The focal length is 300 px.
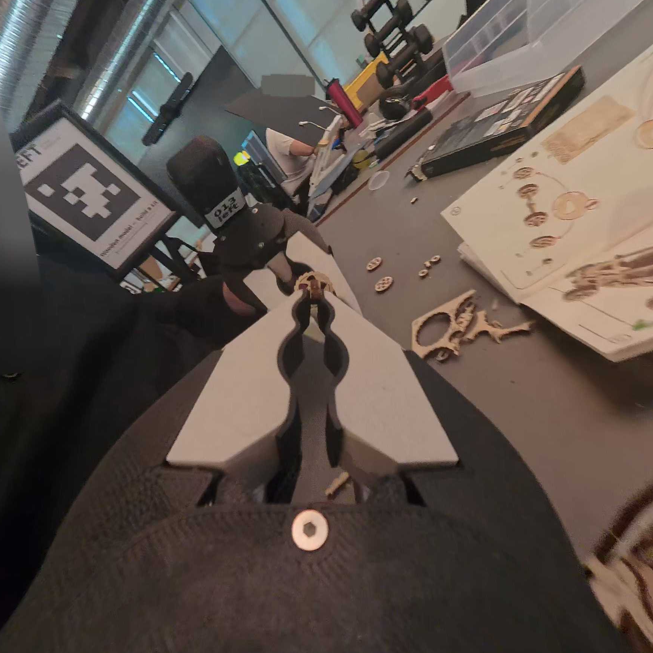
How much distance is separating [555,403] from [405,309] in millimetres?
146

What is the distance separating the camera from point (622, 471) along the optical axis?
127 millimetres

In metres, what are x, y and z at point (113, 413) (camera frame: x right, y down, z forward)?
(-0.165, 0.066, 0.226)

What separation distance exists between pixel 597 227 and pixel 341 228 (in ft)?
1.441

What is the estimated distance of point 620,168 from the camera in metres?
0.188

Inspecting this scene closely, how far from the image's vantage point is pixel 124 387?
245mm

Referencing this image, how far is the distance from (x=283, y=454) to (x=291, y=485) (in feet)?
0.628

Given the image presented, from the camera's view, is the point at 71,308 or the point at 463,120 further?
the point at 463,120

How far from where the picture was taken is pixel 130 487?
57 mm

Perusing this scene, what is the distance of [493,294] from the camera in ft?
0.754

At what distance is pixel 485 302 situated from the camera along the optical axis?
0.229 meters

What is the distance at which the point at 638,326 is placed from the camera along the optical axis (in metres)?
0.131

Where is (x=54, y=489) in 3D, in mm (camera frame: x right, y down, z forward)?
(-169, 101, 182)

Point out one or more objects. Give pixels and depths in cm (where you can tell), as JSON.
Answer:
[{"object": "punched-out wooden sheet", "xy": [456, 328], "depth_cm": 21.9}, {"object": "small brown wooden pin", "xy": [314, 291]}, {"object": "black box", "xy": [499, 125], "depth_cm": 34.7}]

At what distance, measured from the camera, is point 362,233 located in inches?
19.44

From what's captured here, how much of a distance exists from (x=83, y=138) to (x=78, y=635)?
2.937ft

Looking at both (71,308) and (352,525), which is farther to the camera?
(71,308)

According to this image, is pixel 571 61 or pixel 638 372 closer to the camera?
pixel 638 372
